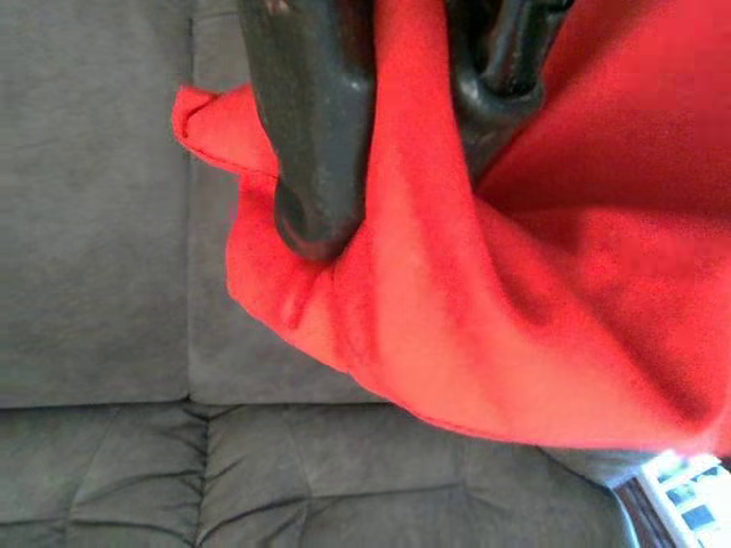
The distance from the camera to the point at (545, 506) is 25.8 inches.
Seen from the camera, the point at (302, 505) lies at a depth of 23.9 inches.
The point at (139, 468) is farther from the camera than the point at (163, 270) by 5.6 inches.
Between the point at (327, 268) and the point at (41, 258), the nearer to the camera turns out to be the point at (327, 268).
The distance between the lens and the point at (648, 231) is 3.2 inches.
